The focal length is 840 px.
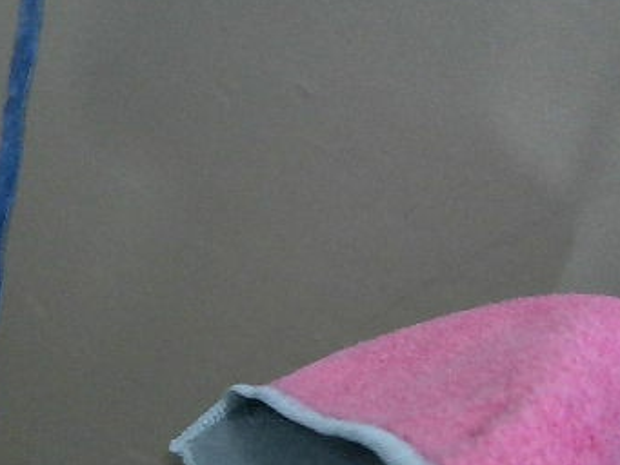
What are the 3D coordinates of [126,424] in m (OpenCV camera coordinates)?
(-0.072, 0.076, 0.336)

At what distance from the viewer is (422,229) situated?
308mm

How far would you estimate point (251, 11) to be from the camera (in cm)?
31.0

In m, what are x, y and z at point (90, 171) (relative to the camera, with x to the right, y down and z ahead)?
(-0.084, -0.023, 0.327)

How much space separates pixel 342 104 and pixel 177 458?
0.152m

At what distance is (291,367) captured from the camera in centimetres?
32.2

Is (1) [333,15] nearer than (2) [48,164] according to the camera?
Yes

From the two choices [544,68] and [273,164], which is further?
[273,164]

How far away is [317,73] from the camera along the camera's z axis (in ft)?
1.012

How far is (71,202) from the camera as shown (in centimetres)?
33.0

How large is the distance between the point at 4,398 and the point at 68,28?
0.148 metres

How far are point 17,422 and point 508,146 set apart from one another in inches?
8.69

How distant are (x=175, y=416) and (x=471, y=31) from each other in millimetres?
184

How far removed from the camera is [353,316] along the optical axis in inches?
12.45

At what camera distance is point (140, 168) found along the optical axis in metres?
0.323

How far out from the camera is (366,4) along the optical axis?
303 millimetres

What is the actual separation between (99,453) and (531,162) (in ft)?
0.664

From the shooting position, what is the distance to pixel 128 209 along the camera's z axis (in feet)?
1.070

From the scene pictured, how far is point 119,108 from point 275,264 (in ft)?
0.274

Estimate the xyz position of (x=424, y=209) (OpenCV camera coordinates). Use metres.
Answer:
(0.042, -0.008, 0.307)

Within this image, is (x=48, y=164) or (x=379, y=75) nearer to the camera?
(x=379, y=75)
